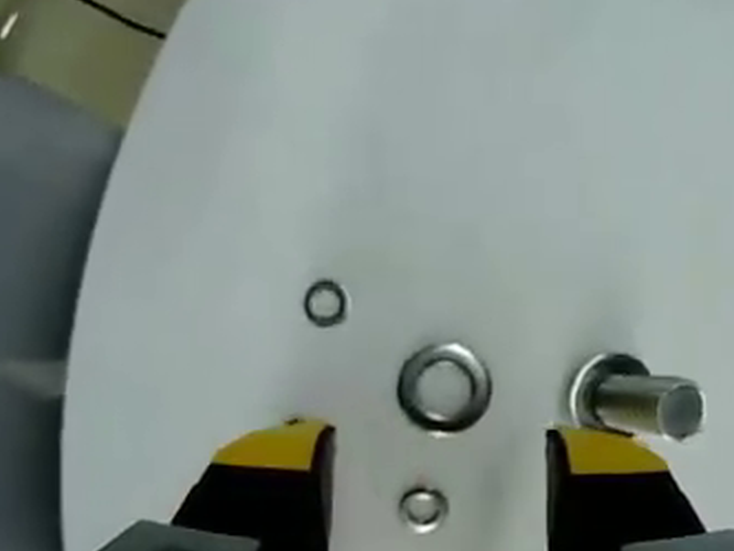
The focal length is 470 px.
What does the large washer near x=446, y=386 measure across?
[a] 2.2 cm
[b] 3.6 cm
[b] 3.6 cm
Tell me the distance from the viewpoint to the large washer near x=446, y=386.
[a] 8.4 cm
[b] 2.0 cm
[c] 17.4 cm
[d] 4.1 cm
[c] 17.4 cm
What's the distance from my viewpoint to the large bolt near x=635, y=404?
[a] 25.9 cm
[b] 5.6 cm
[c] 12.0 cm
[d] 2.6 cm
[c] 12.0 cm
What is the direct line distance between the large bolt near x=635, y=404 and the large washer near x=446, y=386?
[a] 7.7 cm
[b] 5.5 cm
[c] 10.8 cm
[a] 7.7 cm
